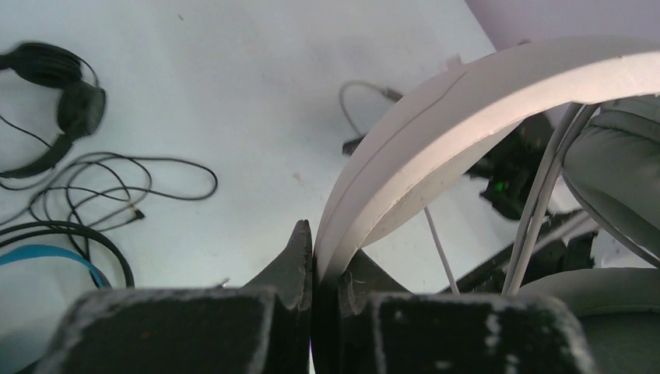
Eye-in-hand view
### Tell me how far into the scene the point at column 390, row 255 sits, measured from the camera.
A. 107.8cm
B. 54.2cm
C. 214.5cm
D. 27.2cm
B. 54.2cm

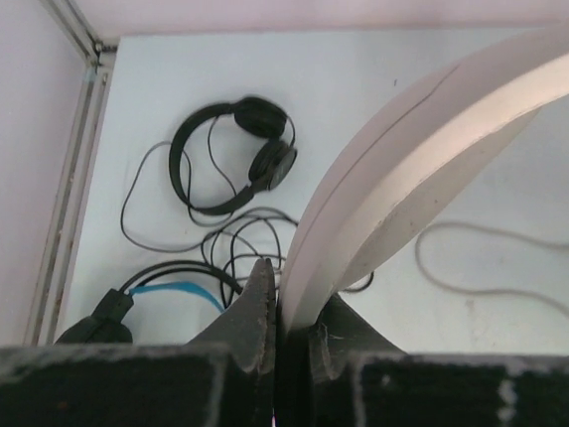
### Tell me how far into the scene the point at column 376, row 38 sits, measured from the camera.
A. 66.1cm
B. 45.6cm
A. 66.1cm

